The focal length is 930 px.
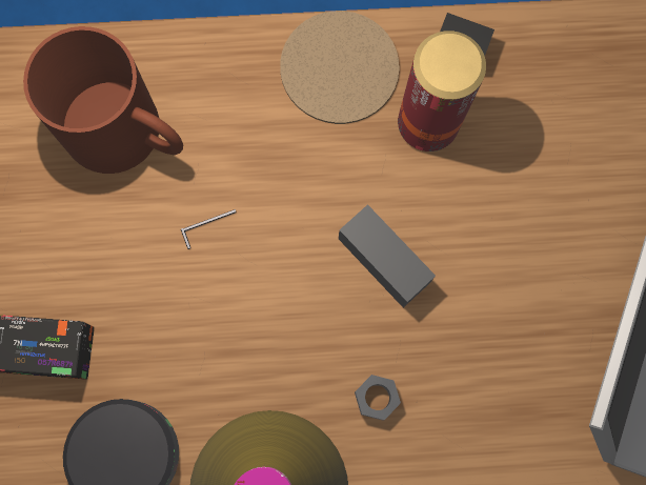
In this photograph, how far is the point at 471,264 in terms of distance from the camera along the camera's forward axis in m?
0.779

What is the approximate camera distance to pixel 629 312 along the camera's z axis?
562 mm

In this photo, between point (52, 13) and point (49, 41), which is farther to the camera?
point (52, 13)

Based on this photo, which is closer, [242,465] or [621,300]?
[242,465]

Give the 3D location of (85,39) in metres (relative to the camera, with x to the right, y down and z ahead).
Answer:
(-0.183, -0.156, 0.717)

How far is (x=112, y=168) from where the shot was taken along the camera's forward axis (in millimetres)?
778

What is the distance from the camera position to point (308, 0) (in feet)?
5.537

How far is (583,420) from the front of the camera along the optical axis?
753 mm

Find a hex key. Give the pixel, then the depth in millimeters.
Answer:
(202, 223), 780 millimeters

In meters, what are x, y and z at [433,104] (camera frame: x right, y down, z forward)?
(0.082, -0.102, 0.688)

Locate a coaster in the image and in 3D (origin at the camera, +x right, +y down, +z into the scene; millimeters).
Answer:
(339,67), at (14, -152, 809)

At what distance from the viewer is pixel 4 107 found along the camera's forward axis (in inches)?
31.57

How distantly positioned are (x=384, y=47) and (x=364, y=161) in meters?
0.104

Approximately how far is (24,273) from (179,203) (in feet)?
0.457

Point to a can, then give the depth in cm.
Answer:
[121, 449], 71.0 cm

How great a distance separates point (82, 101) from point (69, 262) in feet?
0.459

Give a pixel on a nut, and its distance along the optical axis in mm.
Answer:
(390, 390), 739 mm

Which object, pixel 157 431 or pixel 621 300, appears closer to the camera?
pixel 157 431

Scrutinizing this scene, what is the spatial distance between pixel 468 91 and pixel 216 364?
0.974 ft

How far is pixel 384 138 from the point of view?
80.1 cm

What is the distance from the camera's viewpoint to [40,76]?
0.719 m
